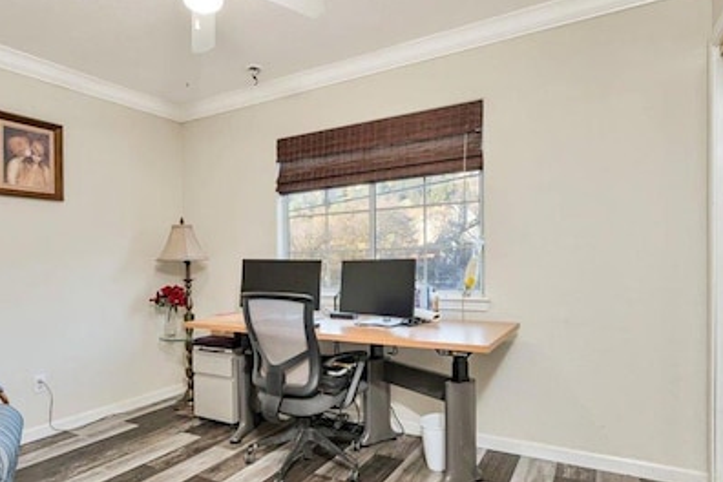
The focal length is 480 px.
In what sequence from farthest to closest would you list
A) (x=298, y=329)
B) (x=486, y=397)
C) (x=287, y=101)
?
1. (x=287, y=101)
2. (x=486, y=397)
3. (x=298, y=329)

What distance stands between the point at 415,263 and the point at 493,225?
525mm

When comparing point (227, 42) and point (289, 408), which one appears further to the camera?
point (227, 42)

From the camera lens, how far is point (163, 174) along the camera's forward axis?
402 cm

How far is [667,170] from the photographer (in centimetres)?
266

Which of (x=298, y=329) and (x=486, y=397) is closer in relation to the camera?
(x=298, y=329)

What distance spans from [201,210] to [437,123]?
2157 millimetres

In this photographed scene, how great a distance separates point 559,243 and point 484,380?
0.92 meters

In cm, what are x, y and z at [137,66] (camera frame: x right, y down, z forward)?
(-160, -123, 327)

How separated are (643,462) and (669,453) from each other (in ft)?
0.42

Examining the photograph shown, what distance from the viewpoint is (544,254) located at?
2.90 m

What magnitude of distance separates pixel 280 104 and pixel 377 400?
7.65ft

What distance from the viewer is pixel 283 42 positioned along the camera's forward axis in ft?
10.0

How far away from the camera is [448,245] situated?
3.23 metres

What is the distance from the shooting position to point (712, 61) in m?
2.52

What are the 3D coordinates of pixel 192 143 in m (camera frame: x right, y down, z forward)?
(-1.54, -0.87, 4.17)

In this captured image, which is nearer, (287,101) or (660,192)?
(660,192)

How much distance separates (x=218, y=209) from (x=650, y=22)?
3124 millimetres

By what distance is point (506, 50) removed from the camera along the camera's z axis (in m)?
3.03

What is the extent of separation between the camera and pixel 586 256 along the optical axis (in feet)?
9.20

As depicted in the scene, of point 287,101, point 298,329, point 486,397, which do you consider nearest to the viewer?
point 298,329

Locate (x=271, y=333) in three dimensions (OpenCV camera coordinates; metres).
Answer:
(-0.49, 0.49, 2.46)

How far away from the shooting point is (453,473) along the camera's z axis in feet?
7.98
